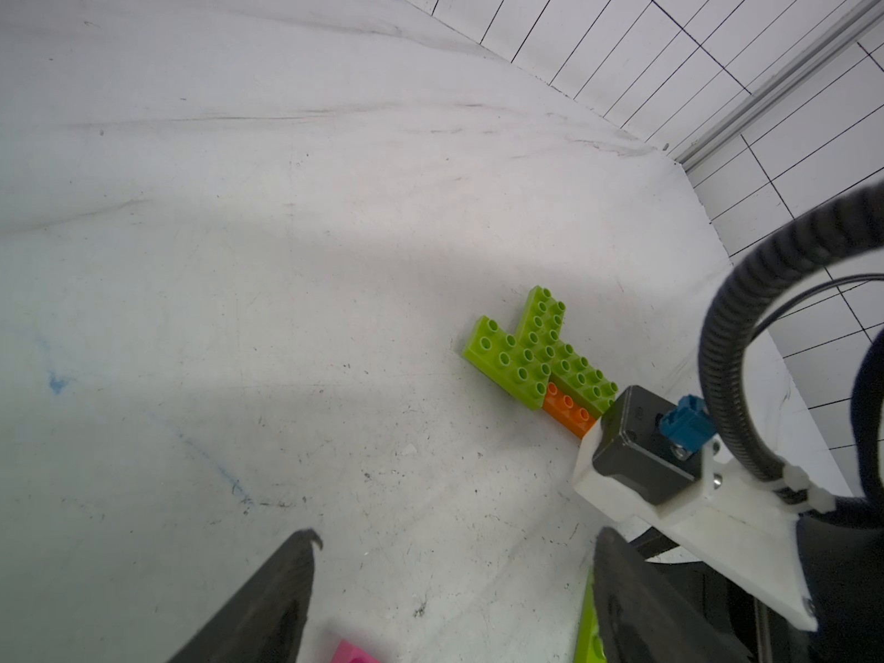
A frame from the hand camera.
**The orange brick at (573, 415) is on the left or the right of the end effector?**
Right.

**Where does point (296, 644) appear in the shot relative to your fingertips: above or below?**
Below.

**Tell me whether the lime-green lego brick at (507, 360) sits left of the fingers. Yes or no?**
No.

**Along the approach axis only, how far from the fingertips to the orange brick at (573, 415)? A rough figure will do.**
15 cm.

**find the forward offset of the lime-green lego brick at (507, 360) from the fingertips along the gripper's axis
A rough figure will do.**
15 cm.

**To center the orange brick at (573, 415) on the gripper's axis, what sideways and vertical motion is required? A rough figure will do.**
Right: 10 cm; down: 9 cm.

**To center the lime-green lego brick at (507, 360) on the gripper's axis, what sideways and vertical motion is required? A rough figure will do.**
Right: 5 cm; down: 4 cm.

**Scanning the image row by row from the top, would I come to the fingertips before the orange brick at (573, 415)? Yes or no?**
No.

